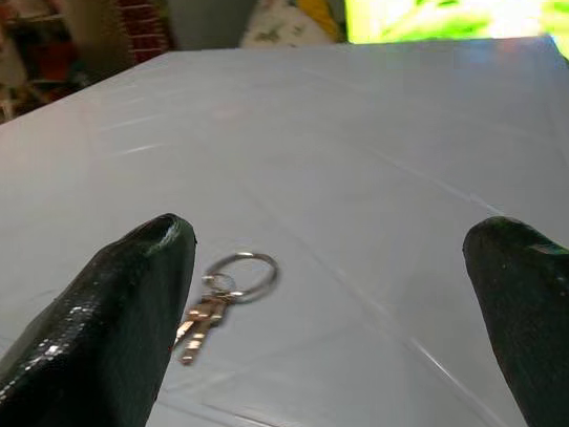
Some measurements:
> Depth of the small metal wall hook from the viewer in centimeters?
no small metal wall hook visible
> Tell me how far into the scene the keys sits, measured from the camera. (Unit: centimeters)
22.9 centimeters
